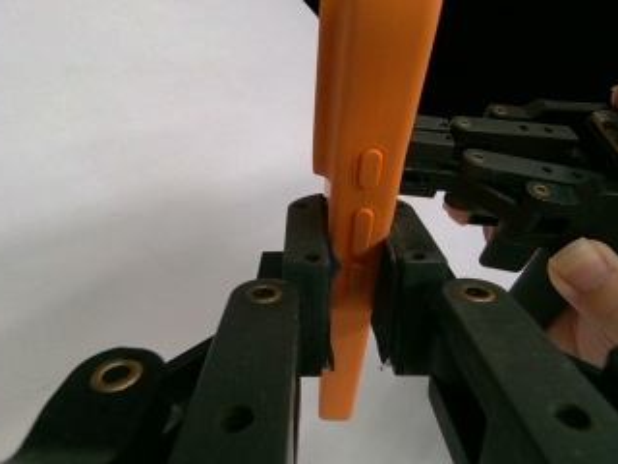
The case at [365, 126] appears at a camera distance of 0.08 meters.
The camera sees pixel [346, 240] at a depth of 0.09 meters.
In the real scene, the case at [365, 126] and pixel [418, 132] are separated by 0.08 meters, point to point.
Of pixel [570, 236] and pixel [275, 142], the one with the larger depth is pixel [275, 142].
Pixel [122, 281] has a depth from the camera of 0.21 meters.
